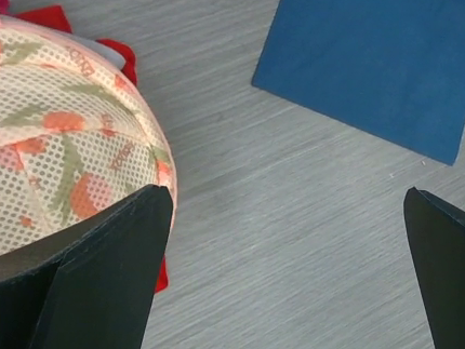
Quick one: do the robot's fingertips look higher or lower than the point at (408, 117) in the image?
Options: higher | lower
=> lower
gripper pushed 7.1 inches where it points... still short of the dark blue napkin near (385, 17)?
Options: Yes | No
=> Yes
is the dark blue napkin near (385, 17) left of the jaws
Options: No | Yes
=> No
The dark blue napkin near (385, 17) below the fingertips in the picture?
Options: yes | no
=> no
